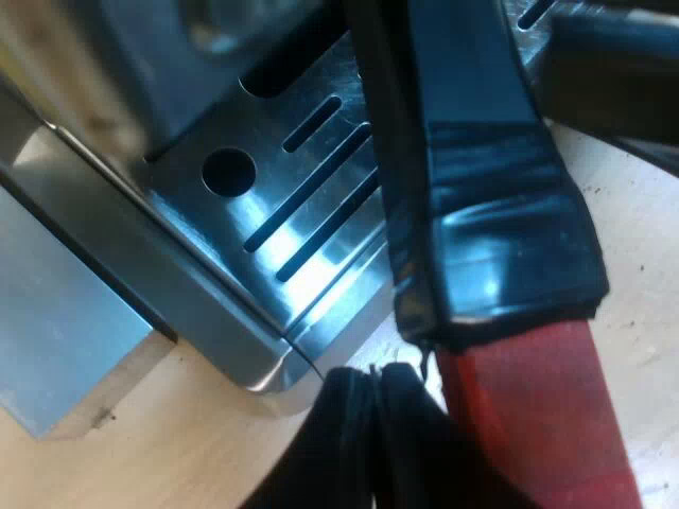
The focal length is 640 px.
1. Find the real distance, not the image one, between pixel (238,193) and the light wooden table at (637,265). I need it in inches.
About 7 inches
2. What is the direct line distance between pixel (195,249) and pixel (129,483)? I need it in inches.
About 4 inches
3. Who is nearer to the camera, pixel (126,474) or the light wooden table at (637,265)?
Pixel (126,474)
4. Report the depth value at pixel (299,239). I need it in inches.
About 9 inches
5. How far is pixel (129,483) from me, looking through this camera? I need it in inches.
About 10 inches
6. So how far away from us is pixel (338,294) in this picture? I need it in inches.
About 9 inches
